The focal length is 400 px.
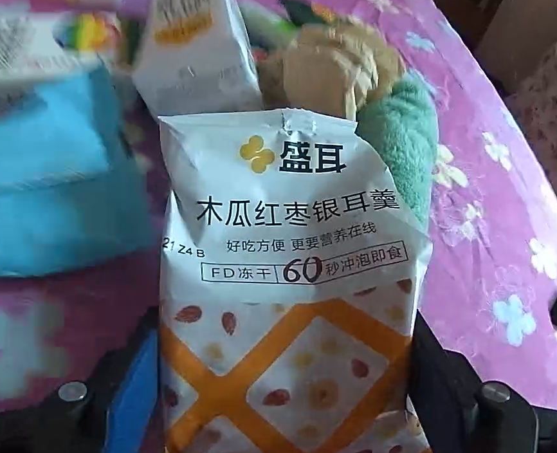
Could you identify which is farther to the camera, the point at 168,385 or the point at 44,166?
the point at 44,166

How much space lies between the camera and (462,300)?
0.20m

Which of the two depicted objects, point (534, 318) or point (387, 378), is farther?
point (534, 318)

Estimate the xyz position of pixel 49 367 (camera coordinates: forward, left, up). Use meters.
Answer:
(0.118, 0.082, -0.051)

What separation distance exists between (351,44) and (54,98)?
0.13 m

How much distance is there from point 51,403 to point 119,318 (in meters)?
0.07

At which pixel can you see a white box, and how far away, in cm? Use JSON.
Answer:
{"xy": [4, 67], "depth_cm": 13.9}

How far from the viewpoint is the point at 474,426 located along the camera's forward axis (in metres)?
0.07

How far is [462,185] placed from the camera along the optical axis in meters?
0.26

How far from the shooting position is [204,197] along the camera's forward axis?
0.386 feet

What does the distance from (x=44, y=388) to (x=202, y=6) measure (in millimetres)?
173

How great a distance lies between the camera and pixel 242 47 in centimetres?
14.8

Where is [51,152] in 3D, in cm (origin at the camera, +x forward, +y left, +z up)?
(13.0, 8.6, 2.7)

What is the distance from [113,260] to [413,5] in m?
0.48

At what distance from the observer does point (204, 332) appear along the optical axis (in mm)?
101

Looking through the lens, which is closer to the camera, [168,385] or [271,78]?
[168,385]

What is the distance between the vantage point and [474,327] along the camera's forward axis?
199 millimetres

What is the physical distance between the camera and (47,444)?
0.06 metres

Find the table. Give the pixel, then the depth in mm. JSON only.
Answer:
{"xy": [506, 183], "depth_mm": 290}
